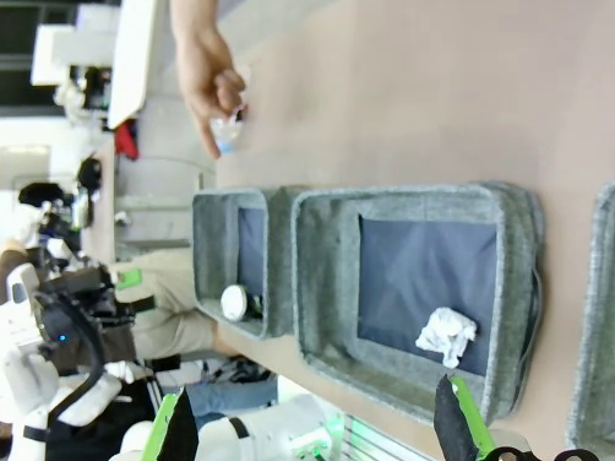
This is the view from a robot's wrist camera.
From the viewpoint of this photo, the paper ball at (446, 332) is 433 millimetres away.
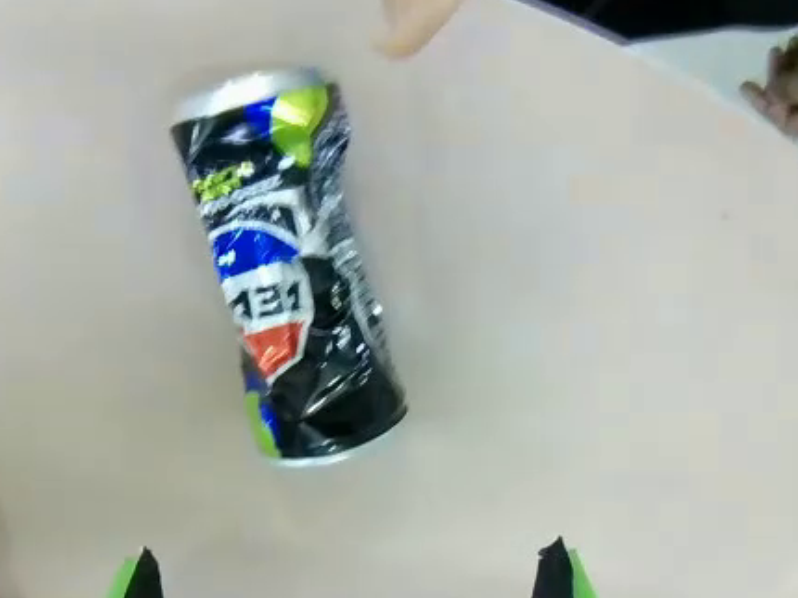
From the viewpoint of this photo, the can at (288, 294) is 189 millimetres away.
